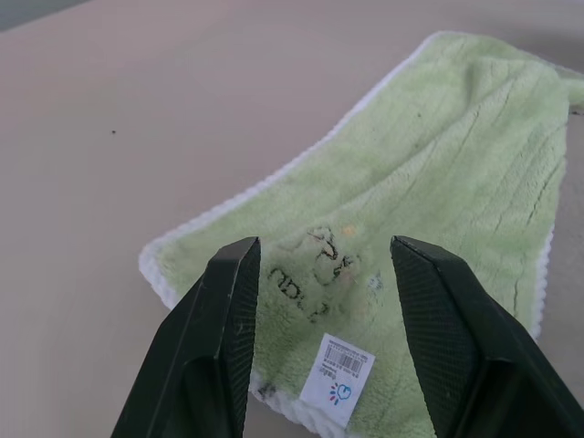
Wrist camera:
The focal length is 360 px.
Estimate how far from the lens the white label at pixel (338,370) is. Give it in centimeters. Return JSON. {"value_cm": 13.3}
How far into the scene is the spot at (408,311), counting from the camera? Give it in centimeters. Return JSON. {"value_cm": 9.2}
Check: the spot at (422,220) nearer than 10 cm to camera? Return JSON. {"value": false}
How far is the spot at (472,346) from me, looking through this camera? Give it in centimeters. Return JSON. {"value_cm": 6.0}
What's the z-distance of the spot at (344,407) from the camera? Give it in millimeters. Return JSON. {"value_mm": 129}
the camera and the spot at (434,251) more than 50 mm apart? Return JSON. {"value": true}
